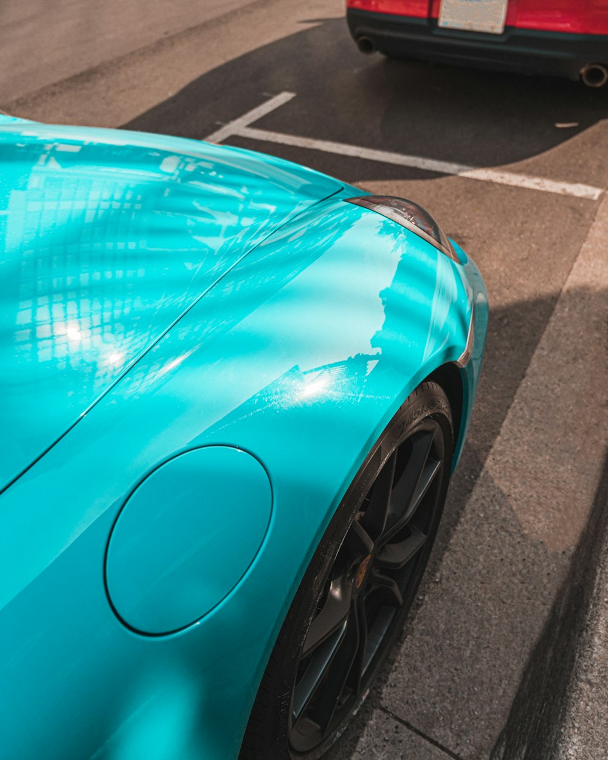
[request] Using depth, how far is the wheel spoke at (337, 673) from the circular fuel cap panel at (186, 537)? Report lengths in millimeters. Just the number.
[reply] 357
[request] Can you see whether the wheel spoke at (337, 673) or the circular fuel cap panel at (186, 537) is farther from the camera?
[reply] wheel spoke
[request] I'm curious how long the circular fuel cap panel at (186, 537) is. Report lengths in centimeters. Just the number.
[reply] 20.9
